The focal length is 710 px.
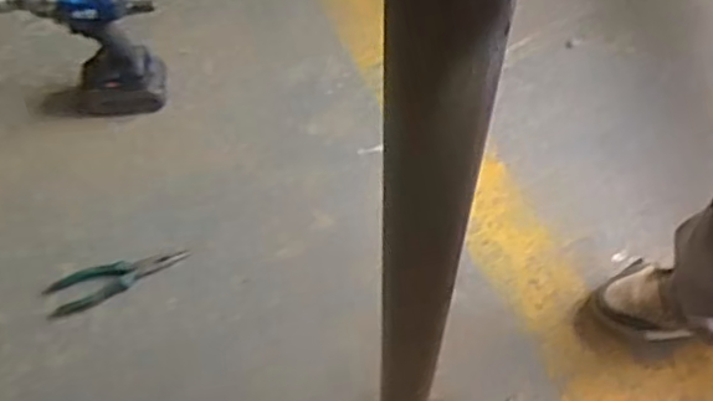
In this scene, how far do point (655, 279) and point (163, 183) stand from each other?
29.67 inches

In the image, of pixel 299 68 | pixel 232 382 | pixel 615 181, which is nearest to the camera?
pixel 232 382

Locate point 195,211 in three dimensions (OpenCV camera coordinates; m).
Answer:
(-0.238, 0.019, 1.129)

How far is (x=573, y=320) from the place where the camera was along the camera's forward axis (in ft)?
3.331

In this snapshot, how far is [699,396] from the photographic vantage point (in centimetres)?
95.5

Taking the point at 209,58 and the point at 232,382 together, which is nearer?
the point at 232,382

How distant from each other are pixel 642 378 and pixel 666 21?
25.06 inches

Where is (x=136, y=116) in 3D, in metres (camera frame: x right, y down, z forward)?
(-0.342, -0.132, 1.197)

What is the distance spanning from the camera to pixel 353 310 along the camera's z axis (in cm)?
103.3

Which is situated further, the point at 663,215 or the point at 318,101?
the point at 318,101

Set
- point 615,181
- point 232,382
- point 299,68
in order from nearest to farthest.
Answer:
point 232,382 < point 615,181 < point 299,68

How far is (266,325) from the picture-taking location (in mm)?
1038

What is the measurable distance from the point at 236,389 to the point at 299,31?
0.623 m

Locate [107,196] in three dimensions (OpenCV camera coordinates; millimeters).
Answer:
(-368, -3, 1135)

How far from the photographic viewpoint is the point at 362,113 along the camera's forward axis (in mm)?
1198

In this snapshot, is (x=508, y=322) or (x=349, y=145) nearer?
(x=508, y=322)

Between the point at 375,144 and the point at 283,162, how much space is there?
149 millimetres

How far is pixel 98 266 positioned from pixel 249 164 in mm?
264

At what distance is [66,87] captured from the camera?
1222mm

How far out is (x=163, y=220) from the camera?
44.09 inches

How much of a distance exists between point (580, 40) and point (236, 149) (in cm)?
62.1

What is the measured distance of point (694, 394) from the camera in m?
0.956

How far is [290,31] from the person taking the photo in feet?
4.193
